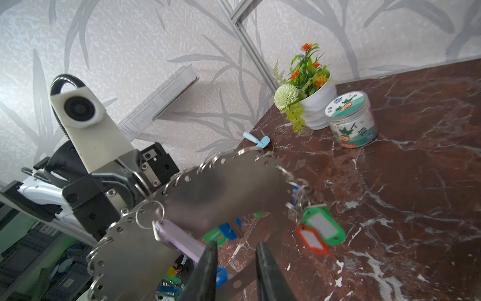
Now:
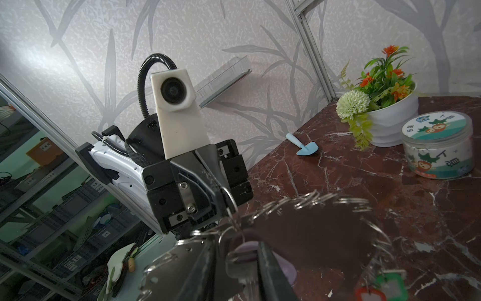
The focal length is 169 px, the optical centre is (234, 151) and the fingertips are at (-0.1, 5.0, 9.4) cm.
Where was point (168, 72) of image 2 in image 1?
[70, 92]
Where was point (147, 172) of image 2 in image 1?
[67, 191]
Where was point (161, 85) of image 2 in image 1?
[64, 105]
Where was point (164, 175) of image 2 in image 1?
[88, 189]
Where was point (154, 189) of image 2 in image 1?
[80, 205]
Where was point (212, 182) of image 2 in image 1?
[129, 177]
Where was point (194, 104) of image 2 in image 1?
[107, 117]
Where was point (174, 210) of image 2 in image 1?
[108, 221]
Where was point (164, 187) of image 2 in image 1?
[91, 201]
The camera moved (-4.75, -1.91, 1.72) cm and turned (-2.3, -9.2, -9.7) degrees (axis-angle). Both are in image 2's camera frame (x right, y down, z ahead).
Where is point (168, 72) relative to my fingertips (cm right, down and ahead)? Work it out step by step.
In image 1: (70, 92)
Lens distortion: small
Corrected for the turn = (70, 92) rotated by (2.3, 9.2, 9.7) degrees = (125, 70)
Shift in x = 125 − 168 = -43 px
Pixels from centre = 125 − 234 = -109 px
Depth = (focal length × move right − pixels from centre × move ahead) ÷ shift = (169 × (-4.75) − (-109) × 1.72) ÷ (-43) = (-802.75 − (-187.48)) ÷ (-43) = -615.27 ÷ (-43) = 14.3 cm
Right of the camera ≈ -5.5 cm
Down from the camera ≈ -6.3 cm
From the fingertips = (right, down, depth) − fingertips = (-5.5, -6.3, 14.3) − (-0.1, 5.0, 9.4) = (-5.4, -11.3, 4.9) cm
Would the fingertips close on that exact spot? no
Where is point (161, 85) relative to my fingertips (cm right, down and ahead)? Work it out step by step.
In image 1: (64, 105)
Lens distortion: small
Corrected for the turn = (64, 105) rotated by (2.3, 9.2, 9.7) degrees = (118, 81)
Shift in x = 118 − 161 = -43 px
Pixels from centre = 118 − 234 = -116 px
Depth = (focal length × move right − pixels from centre × move ahead) ÷ shift = (169 × (-4.75) − (-116) × 1.72) ÷ (-43) = (-802.75 − (-199.52)) ÷ (-43) = -603.23 ÷ (-43) = 14.0 cm
Right of the camera ≈ -6.0 cm
Down from the camera ≈ -5.1 cm
From the fingertips = (right, down, depth) − fingertips = (-6.0, -5.1, 14.0) − (-0.1, 5.0, 9.4) = (-5.9, -10.1, 4.6) cm
Would the fingertips close on that exact spot? no
